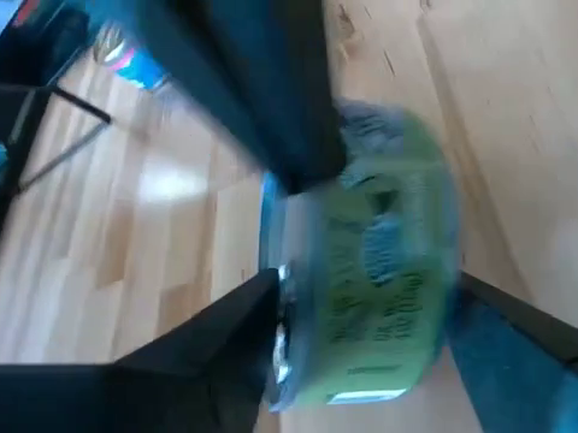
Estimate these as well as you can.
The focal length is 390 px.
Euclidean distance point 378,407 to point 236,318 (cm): 7.7
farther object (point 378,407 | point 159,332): point 159,332
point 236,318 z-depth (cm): 7.5
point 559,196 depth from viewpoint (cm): 11.1
